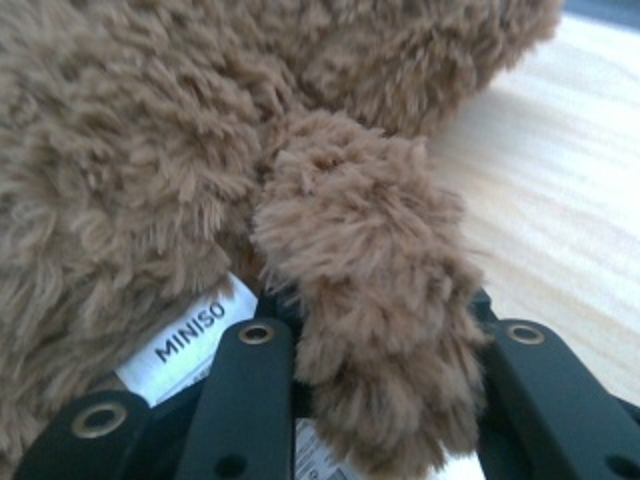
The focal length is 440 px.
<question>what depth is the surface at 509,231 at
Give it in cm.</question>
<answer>16.4 cm.</answer>
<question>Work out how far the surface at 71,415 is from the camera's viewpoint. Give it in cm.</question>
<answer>The surface at 71,415 sits about 6.2 cm away.</answer>
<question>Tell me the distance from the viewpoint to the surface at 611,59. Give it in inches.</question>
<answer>The surface at 611,59 sits about 8.5 in away.</answer>
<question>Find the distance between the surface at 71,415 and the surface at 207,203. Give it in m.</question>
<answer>0.067 m or so.</answer>
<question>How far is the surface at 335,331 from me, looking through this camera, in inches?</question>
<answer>2.9 in, roughly.</answer>
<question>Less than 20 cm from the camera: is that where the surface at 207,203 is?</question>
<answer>Yep</answer>
